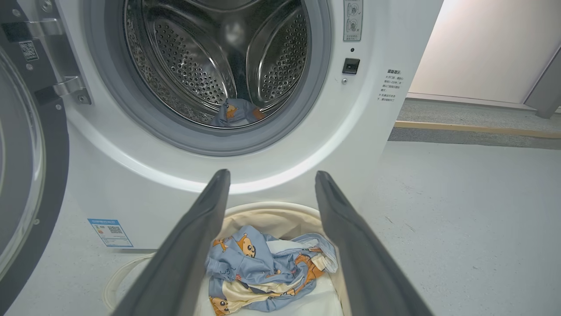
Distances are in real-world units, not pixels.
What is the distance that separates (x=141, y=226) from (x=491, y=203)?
118.2cm

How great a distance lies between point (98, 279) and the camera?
0.482 metres

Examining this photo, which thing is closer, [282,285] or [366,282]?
[366,282]

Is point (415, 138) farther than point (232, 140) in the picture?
Yes

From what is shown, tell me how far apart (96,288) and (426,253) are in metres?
0.853

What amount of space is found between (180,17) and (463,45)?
1.555 meters

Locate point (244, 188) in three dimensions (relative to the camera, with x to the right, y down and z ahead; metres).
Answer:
(-0.067, 0.072, 0.432)

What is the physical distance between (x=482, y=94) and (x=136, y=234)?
6.572ft

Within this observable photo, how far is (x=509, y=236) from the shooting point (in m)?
0.673

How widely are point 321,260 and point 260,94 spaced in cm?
48.8

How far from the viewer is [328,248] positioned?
414 mm

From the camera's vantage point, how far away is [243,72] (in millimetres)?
639

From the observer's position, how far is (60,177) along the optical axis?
0.283 m

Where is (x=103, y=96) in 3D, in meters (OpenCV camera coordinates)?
(-0.263, -0.086, 0.318)

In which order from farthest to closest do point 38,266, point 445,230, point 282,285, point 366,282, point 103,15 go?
point 445,230 > point 38,266 > point 282,285 > point 103,15 > point 366,282

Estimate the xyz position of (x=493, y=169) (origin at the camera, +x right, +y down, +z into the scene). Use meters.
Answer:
(1.047, 0.078, 1.002)

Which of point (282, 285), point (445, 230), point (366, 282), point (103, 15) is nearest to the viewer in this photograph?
point (366, 282)

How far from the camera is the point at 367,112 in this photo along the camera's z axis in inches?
13.62

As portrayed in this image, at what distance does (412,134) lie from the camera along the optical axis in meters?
1.153

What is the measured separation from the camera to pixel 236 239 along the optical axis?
0.411 m

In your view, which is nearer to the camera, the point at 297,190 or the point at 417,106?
the point at 297,190

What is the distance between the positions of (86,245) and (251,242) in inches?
18.69

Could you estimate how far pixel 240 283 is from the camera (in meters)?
0.370
